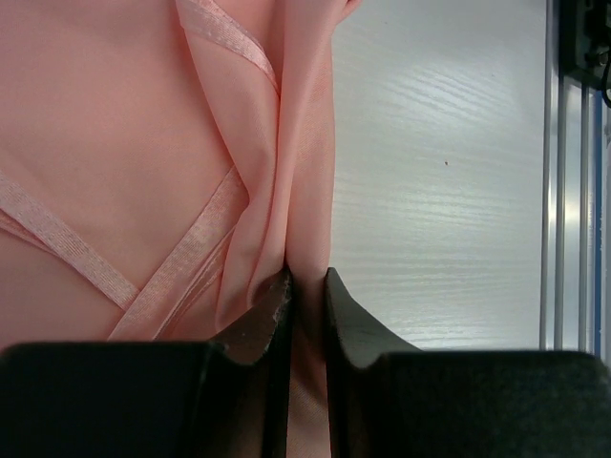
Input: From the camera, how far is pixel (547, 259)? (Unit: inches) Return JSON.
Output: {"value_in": 9.7}
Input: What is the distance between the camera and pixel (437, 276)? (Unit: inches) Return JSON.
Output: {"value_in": 7.9}
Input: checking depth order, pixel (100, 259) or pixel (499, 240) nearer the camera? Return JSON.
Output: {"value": "pixel (100, 259)"}
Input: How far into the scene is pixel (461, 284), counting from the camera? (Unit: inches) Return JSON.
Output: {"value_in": 8.2}
